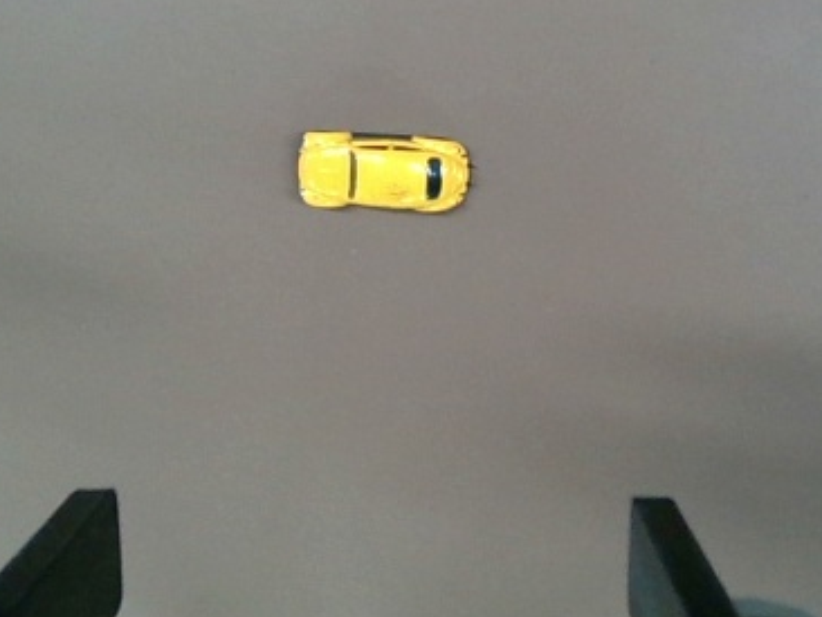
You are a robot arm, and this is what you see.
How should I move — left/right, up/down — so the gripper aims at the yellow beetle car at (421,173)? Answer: Shift it 0.4 cm to the right and 3.3 cm up.
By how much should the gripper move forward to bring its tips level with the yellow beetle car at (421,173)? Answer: Estimated 36.4 cm.
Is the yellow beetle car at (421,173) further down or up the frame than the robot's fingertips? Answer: In the frame, the yellow beetle car at (421,173) appears further up.
